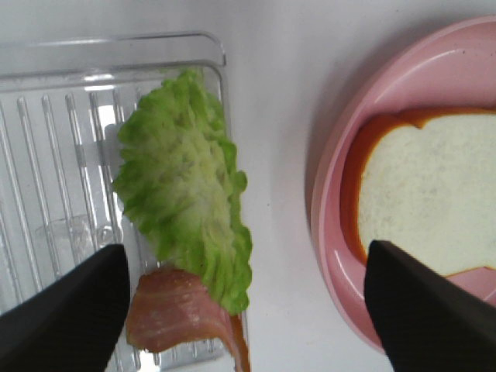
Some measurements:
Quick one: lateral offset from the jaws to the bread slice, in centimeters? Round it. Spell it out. right: ten centimetres
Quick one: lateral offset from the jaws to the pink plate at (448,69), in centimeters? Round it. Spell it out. right: twelve centimetres
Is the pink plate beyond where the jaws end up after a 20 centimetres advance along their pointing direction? no
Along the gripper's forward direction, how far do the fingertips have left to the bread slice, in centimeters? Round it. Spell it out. ten centimetres
